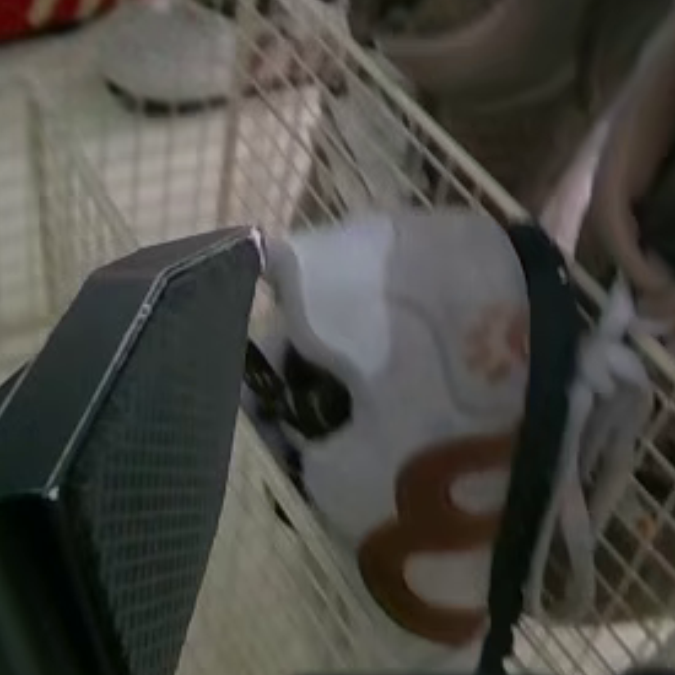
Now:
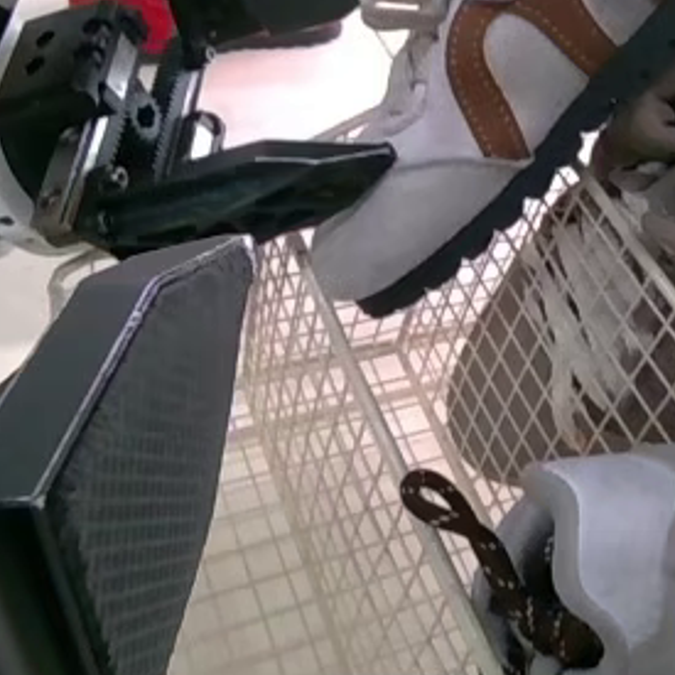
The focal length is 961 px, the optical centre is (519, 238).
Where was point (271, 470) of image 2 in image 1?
hidden
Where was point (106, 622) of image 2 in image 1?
on the gripper
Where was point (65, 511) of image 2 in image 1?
on the gripper
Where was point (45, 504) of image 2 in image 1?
on the gripper
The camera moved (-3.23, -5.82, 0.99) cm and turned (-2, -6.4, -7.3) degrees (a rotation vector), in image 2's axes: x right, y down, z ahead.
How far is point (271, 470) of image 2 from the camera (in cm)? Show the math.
In image 1: hidden, so can't triangulate
Estimated depth ≈ 37.9 cm
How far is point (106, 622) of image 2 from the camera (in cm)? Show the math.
In image 1: it moves with the camera, so can't triangulate
Estimated depth ≈ 6.6 cm
